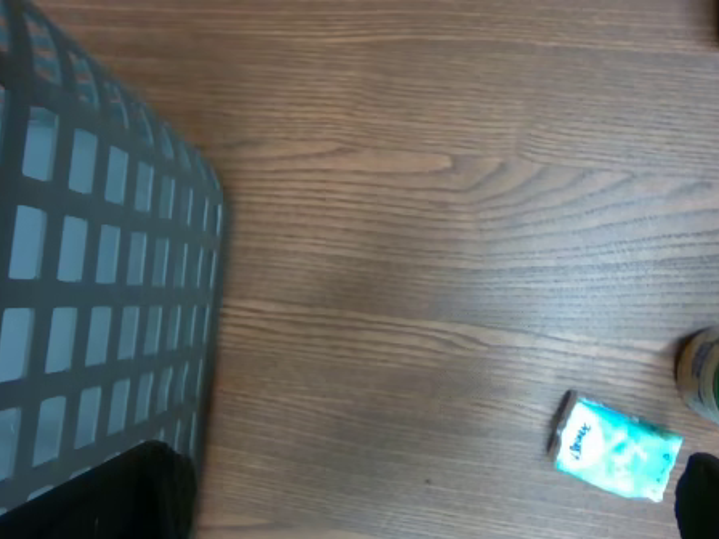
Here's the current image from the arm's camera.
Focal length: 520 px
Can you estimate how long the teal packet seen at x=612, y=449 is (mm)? My estimate is 77 millimeters.
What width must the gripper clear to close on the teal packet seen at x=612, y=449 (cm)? The teal packet seen at x=612, y=449: about 5.0 centimeters.
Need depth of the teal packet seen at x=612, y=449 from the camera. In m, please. The teal packet seen at x=612, y=449 sits about 0.343 meters away.
